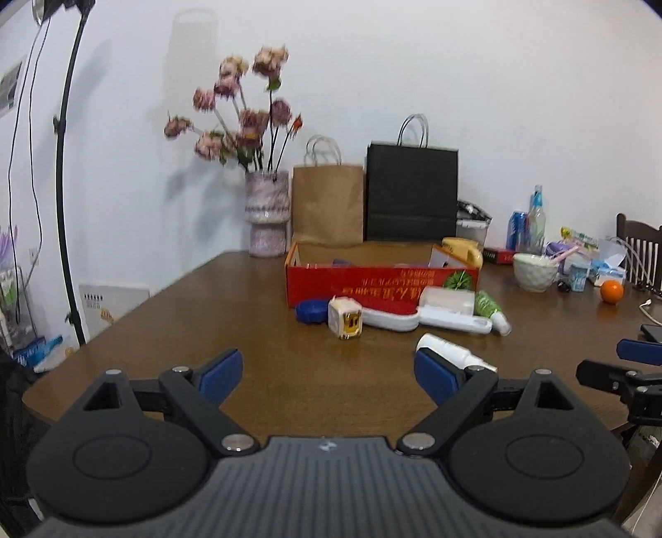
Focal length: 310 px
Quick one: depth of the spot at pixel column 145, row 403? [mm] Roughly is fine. About 83 mm from the camera.
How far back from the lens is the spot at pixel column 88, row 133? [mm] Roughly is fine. I'd estimate 859 mm.
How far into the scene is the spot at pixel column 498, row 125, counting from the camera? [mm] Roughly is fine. That's 824 mm.
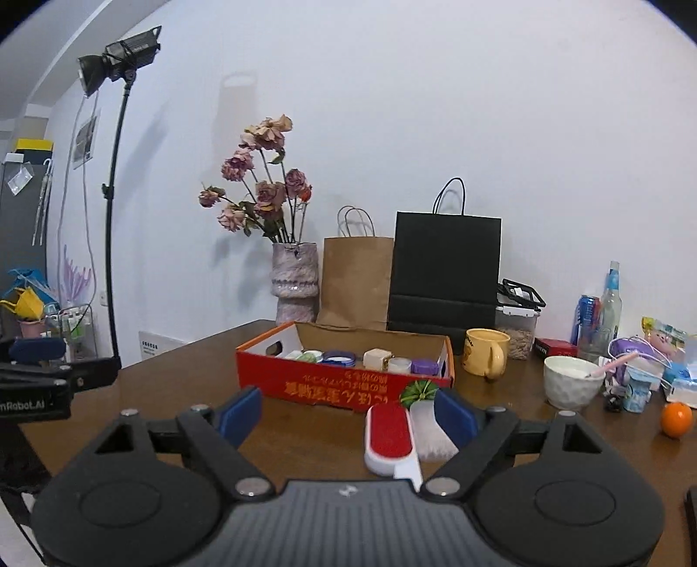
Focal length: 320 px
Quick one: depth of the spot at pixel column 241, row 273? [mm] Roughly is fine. About 1050 mm from the camera.
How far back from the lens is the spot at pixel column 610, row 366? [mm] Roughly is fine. I'd estimate 413 mm.
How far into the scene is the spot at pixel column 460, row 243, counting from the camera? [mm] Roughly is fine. That's 696 mm.
